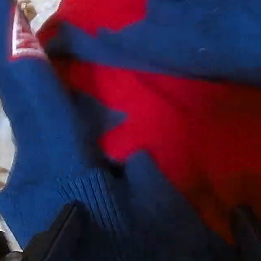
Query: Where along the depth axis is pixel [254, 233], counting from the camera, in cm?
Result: 7.9 cm
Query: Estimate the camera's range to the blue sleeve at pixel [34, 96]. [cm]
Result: 15.2 cm
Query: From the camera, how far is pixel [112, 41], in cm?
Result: 17.9 cm
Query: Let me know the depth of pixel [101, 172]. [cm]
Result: 12.8 cm
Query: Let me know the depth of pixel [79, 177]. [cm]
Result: 12.8 cm
